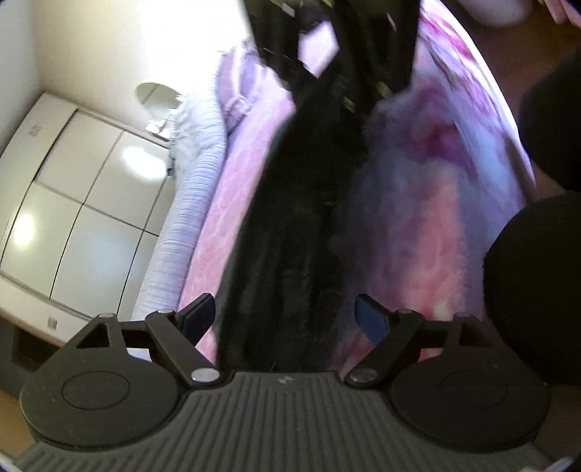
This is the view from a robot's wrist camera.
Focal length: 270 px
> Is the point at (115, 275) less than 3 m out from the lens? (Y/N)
Y
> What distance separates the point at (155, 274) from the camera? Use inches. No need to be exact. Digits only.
32
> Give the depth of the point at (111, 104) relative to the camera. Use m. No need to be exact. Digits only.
1.93
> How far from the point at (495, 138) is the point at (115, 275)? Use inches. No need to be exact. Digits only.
92
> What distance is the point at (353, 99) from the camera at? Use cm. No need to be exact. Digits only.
12
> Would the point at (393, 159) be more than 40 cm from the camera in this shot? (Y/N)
N
